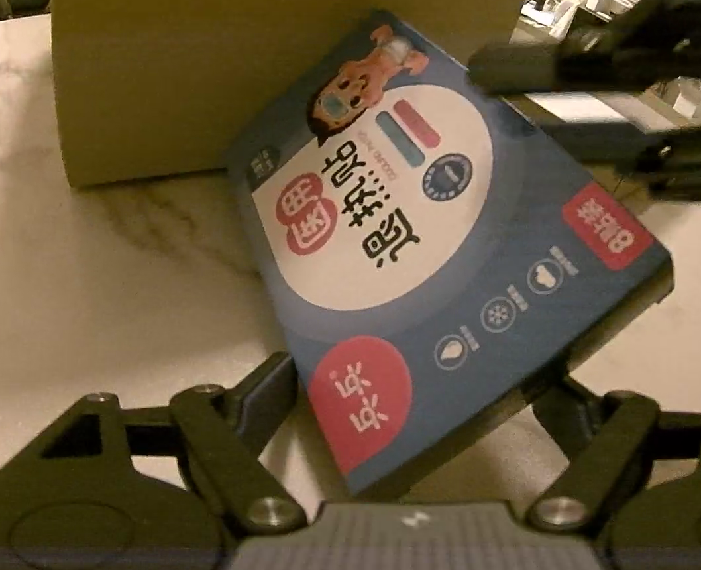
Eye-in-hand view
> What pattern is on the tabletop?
Marble-like veining
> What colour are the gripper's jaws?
The gripper's jaws are black.
> What is the Euclidean distance between the blue box located at (446,240) and the spot at pixel (225,280)?
11.3 cm
> I need the actual distance from the cardboard box located at (254,55) to the marble table located at (82,267), not the on-screen one.
12.1 cm
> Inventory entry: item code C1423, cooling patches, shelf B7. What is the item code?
The item code is C1423.
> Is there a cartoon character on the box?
Yes, there is.
> Depth of the marble table located at (82,267) from the viewer?
19.8 cm
